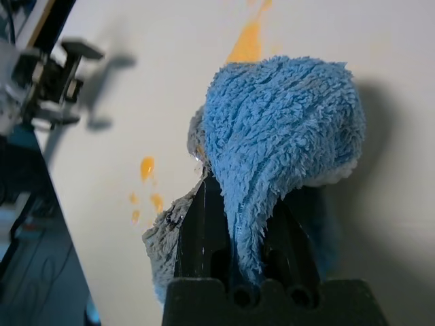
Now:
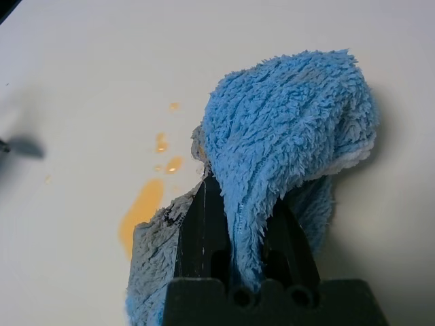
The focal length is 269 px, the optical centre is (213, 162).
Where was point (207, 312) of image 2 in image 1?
on the gripper
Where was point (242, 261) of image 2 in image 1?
moved
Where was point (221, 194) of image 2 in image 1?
on the gripper
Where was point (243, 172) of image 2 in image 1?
moved
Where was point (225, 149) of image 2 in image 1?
moved
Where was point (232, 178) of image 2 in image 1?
moved
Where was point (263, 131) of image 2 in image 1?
moved
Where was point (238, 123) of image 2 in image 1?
moved
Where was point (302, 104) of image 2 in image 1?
moved
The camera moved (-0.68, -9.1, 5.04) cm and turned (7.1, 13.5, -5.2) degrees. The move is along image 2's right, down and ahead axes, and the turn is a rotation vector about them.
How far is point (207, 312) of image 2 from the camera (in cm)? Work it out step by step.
Same point in image 1: it moves with the camera, so can't triangulate
Depth by eye ≈ 5.8 cm
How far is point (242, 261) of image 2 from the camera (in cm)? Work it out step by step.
Same point in image 1: it moved, so can't triangulate
Depth by eye ≈ 8.0 cm
